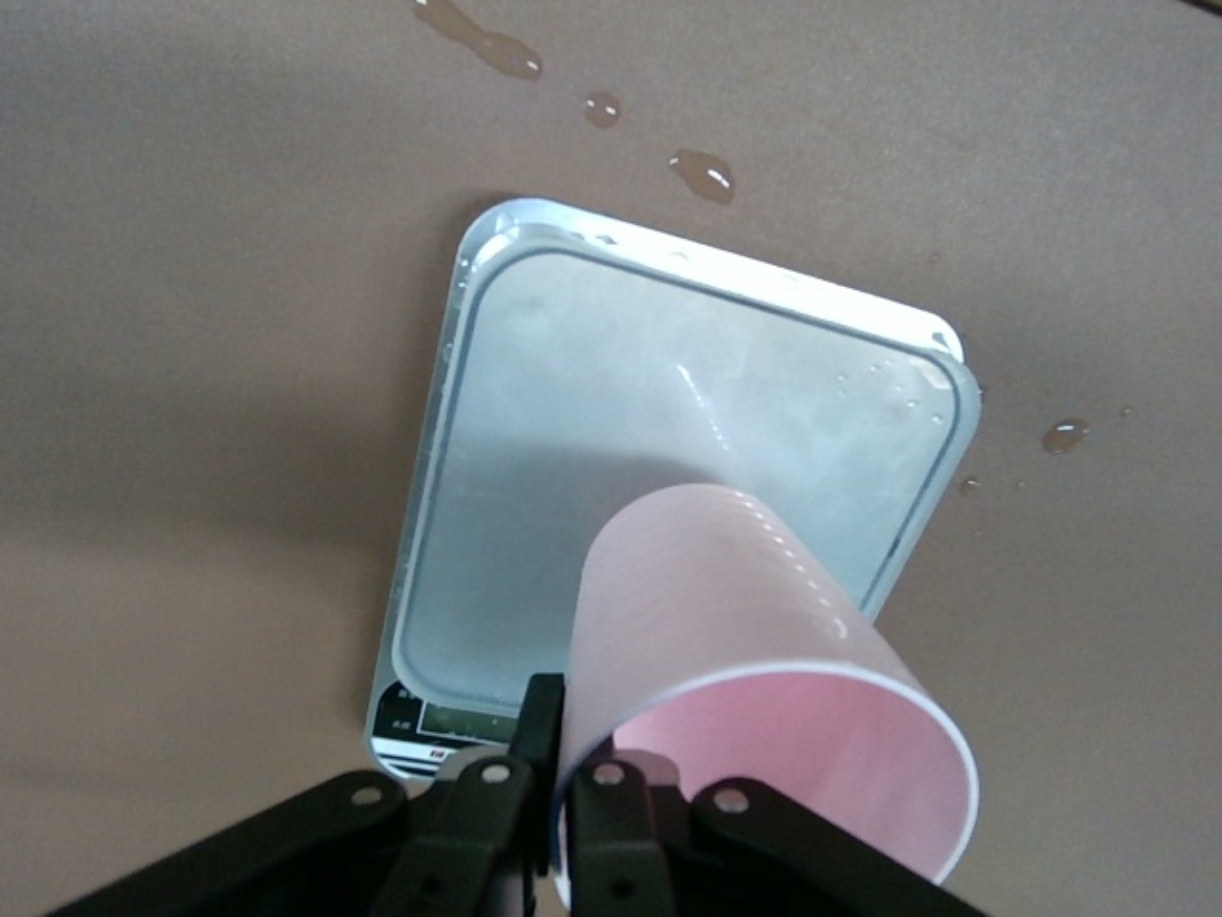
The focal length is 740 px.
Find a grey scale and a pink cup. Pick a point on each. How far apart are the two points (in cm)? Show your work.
Grey scale: at (575, 497), depth ≈ 20.1 cm
Pink cup: at (764, 669), depth ≈ 11.9 cm
Difference in the image plane ≈ 4.3 cm
Depth difference = 20.1 - 11.9 = 8.2 cm
Distance = √(difference in the image plane² + depth difference²) = √(4.3² + 8.2²) = 9.3 cm
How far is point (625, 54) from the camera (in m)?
0.19
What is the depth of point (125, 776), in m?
0.28
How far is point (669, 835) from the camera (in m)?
0.11
